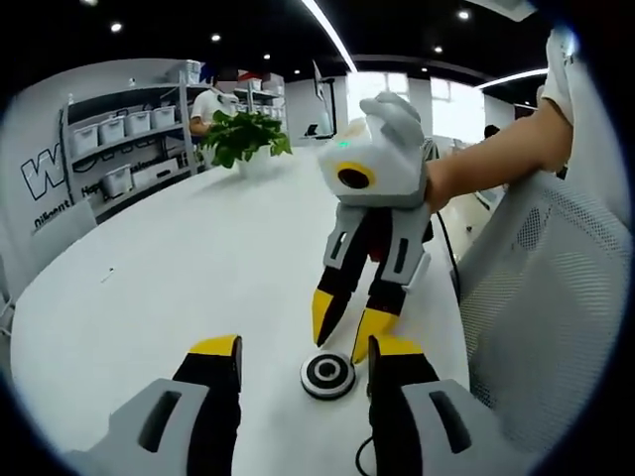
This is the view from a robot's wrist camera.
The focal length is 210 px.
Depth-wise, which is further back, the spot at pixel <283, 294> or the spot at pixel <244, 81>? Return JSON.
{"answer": "spot at pixel <244, 81>"}

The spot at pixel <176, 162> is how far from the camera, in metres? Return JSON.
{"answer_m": 2.04}

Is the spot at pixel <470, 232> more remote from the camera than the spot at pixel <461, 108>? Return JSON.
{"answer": false}

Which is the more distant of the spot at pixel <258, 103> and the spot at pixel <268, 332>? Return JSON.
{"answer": "spot at pixel <258, 103>"}

